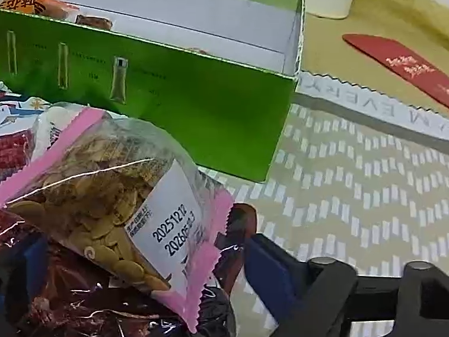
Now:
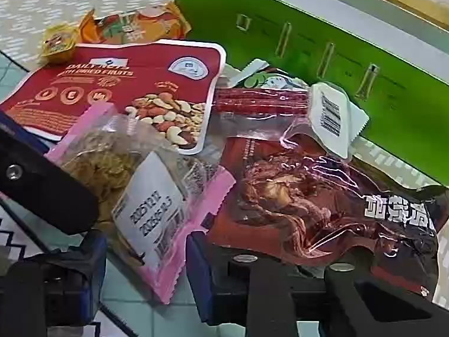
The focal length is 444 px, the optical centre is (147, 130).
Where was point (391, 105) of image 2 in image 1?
[156, 101]
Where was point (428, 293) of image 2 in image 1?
out of view
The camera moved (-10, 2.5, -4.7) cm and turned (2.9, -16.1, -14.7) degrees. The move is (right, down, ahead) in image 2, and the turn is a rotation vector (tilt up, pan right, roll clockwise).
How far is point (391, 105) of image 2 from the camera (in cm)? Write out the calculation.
Match in image 1: (156, 101)
Lens distortion: too large to triangulate
Estimated depth ≈ 28.6 cm
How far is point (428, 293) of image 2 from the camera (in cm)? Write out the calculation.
Match in image 1: out of view, so can't triangulate
Estimated depth ≈ 17.1 cm
